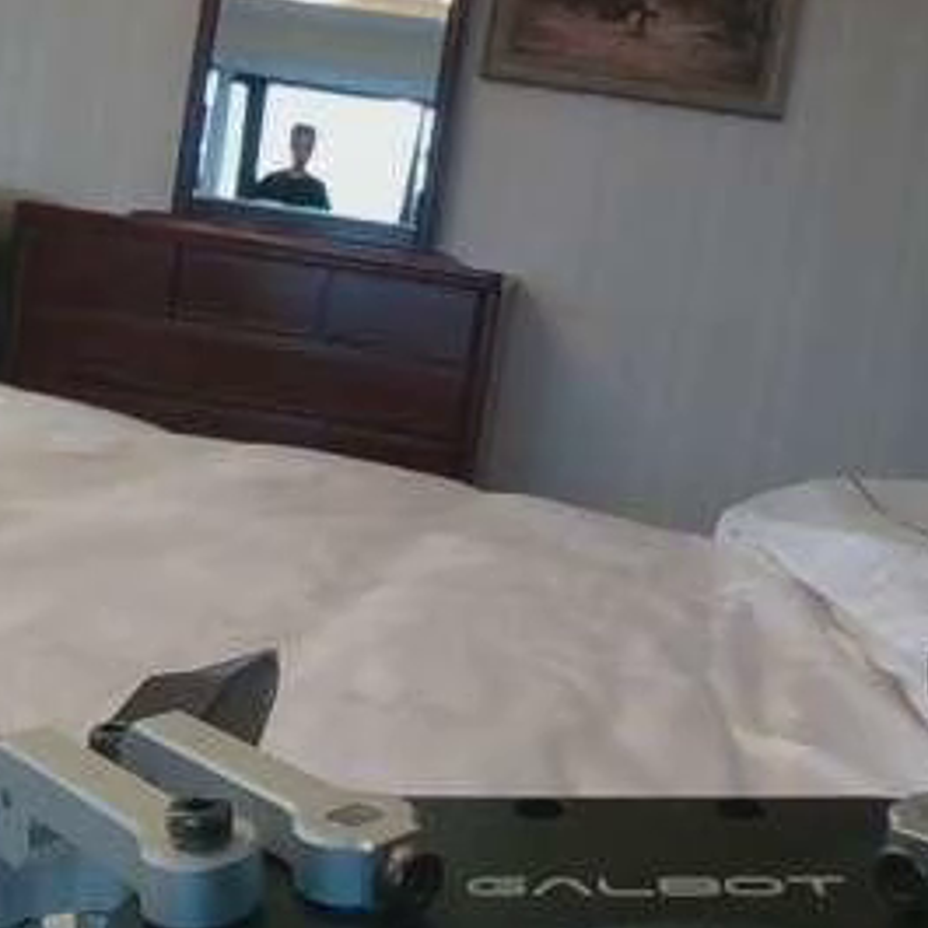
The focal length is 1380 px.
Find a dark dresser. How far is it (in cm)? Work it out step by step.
Location: (243, 334)
Edge pixels: (16, 291), (492, 373)
Size in the image = √((492 − 16)² + (373 − 291)²) = 483 px
Actual size ≈ 113.0 cm
Depth = focal length × actual size / size in the image = 1380 × 113.0 / 483 = 322.9 cm
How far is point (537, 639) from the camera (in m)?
0.913
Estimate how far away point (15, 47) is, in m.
3.654
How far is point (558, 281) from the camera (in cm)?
361.1
